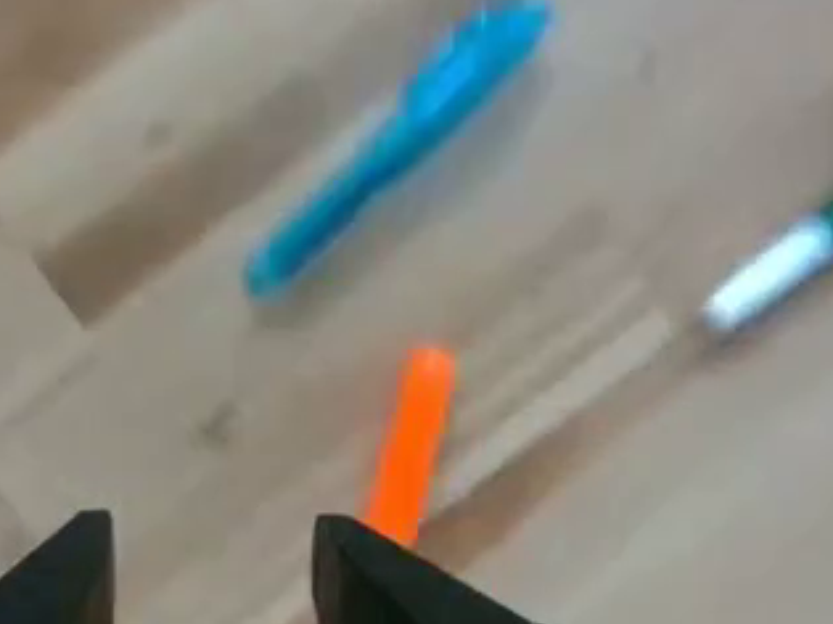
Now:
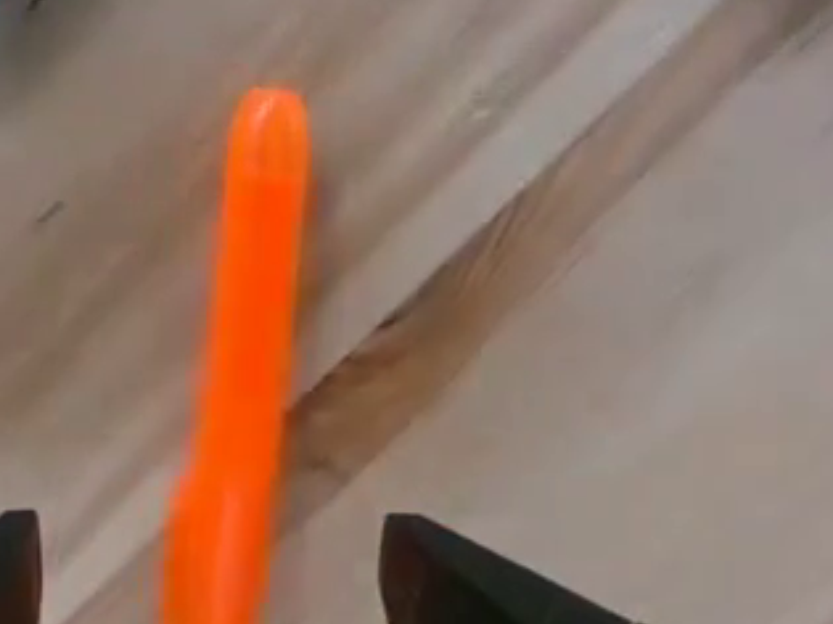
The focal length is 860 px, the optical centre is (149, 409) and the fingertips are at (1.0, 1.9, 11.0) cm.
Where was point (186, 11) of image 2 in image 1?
[394, 300]
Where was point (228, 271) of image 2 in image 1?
[400, 438]
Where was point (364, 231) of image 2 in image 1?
[472, 430]
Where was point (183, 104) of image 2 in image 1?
[385, 347]
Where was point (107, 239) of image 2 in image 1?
[329, 410]
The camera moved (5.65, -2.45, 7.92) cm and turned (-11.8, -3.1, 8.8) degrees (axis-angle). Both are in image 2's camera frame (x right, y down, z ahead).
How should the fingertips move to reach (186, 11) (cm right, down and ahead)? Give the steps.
Match in image 1: (394, 300)
Lens distortion: small
With the camera's turn undone = (394, 300) rotated by (11.8, 3.1, -8.8) degrees = (425, 66)
Parallax in x = 425 − 186 = 239 px
Pixels from centre = 425 − 149 = 276 px
Depth = (focal length × move right − pixels from centre × move ahead) ÷ parallax = (860 × 5.65 − 276 × 7.92) ÷ 239 = (4859 − 2185.92) ÷ 239 = 2673.08 ÷ 239 = 11.2 cm
Right of the camera = (x − centre x) × depth ÷ focal length = (186 − 149) × 11.2 ÷ 860 = 0.5 cm
Down from the camera = (y − centre y) × depth ÷ focal length = (11 − 409) × 11.2 ÷ 860 = -5.2 cm
Offset = (right, down, depth) − fingertips = (0.5, -5.2, 11.2) − (1.0, 1.9, 11.0) = (-0.5, -7.1, 0.2) cm
If I closed now, would that point be between the fingertips? no
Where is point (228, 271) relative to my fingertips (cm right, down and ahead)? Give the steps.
Match in image 1: (400, 438)
Lens distortion: small
With the camera's turn undone = (400, 438) rotated by (11.8, 3.1, -8.8) degrees = (444, 215)
Parallax in x = 444 − 228 = 216 px
Pixels from centre = 444 − 149 = 295 px
Depth = (focal length × move right − pixels from centre × move ahead) ÷ parallax = (860 × 5.65 − 295 × 7.92) ÷ 216 = (4859 − 2336.4) ÷ 216 = 2522.6 ÷ 216 = 11.7 cm
Right of the camera = (x − centre x) × depth ÷ focal length = (228 − 149) × 11.7 ÷ 860 = 1.1 cm
Down from the camera = (y − centre y) × depth ÷ focal length = (271 − 409) × 11.7 ÷ 860 = -1.9 cm
Offset = (right, down, depth) − fingertips = (1.1, -1.9, 11.7) − (1.0, 1.9, 11.0) = (0.1, -3.8, 0.7) cm
If I closed now, would that point be between the fingertips? no
